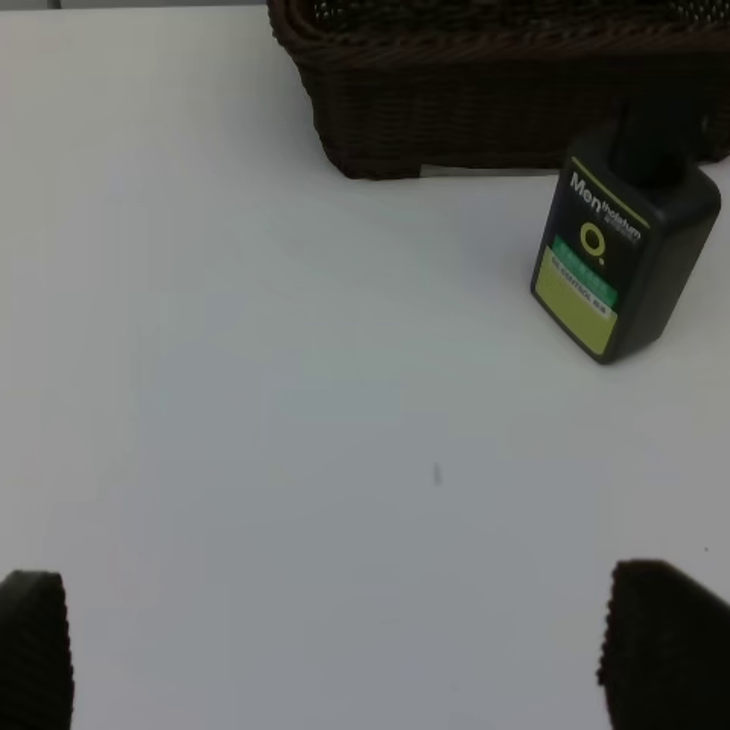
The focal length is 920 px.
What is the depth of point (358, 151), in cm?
50.1
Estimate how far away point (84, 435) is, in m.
0.41
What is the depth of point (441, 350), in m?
0.45
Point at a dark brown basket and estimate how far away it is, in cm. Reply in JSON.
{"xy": [533, 93], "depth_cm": 46.7}
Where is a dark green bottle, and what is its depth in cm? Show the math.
Pixel: (621, 244)
Opposite edges: (554, 193), (696, 259)
Size in pixels = √((696 - 554)² + (259 - 193)²) = 157 px
True size ≈ 6.5 cm
Depth = focal length × true size / size in pixels = 920 × 6.5 / 157 = 38.1 cm
